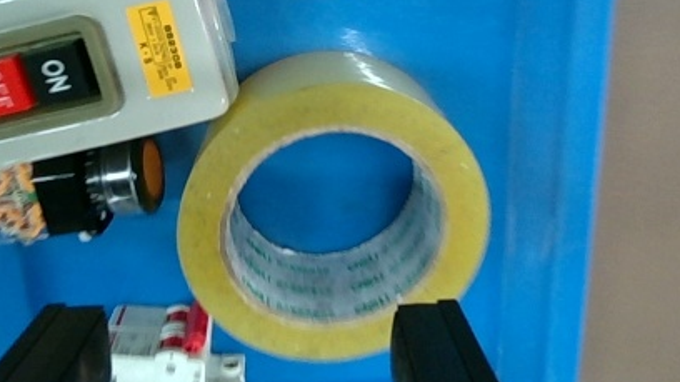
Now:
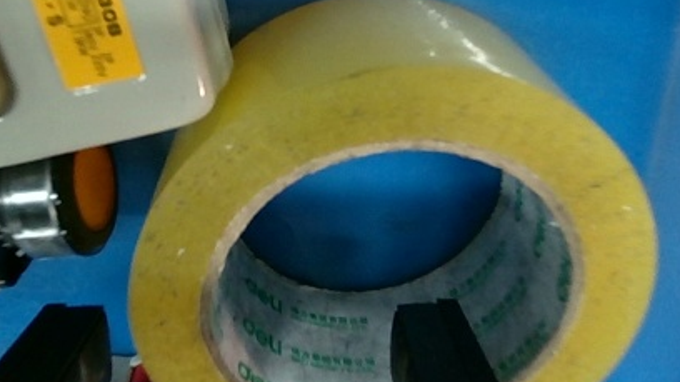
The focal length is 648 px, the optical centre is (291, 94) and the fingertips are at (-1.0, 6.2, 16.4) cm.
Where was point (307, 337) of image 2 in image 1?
[287, 276]
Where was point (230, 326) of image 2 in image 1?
[237, 256]
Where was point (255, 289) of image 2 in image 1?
[252, 245]
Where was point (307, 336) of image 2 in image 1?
[287, 275]
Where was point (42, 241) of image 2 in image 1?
[123, 202]
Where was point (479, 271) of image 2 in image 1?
[401, 232]
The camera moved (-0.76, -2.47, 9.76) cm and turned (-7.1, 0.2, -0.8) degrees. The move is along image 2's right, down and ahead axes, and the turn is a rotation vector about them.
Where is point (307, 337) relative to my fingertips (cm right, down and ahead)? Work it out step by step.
In image 1: (287, 276)
Lens distortion: small
Corrected for the turn = (287, 276) rotated by (7.1, -0.2, 0.8) degrees = (283, 192)
Disparity in y = 192 - 337 = -145 px
Pixels from centre = 192 - 94 = 98 px
Depth = (focal length * move down - pixels from centre * move ahead) / disparity = (648 * (-2.47) - 98 * 9.76) / (-145) = (-1600.56 - 956.48) / (-145) = -2557.04 / (-145) = 17.6 cm
Right of the camera = (x - centre x) * depth / focal length = (307 - 291) * 17.6 / 648 = 0.4 cm
Down from the camera = (y - centre y) * depth / focal length = (337 - 94) * 17.6 / 648 = 6.6 cm
From the fingertips = (right, down, depth) - fingertips = (0.4, 6.6, 17.6) - (-1.0, 6.2, 16.4) = (1.4, 0.4, 1.2) cm
Would the fingertips close on that exact spot? maybe
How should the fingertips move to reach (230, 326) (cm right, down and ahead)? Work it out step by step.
In image 1: (237, 256)
Lens distortion: small
Corrected for the turn = (237, 256) rotated by (7.1, -0.2, 0.8) degrees = (234, 172)
Disparity in y = 172 - 326 = -154 px
Pixels from centre = 172 - 94 = 78 px
Depth = (focal length * move down - pixels from centre * move ahead) / disparity = (648 * (-2.47) - 78 * 9.76) / (-154) = (-1600.56 - 761.28) / (-154) = -2361.84 / (-154) = 15.3 cm
Right of the camera = (x - centre x) * depth / focal length = (230 - 291) * 15.3 / 648 = -1.4 cm
Down from the camera = (y - centre y) * depth / focal length = (326 - 94) * 15.3 / 648 = 5.5 cm
From the fingertips = (right, down, depth) - fingertips = (-1.4, 5.5, 15.3) - (-1.0, 6.2, 16.4) = (-0.4, -0.7, -1.1) cm
Would the fingertips close on that exact spot? yes
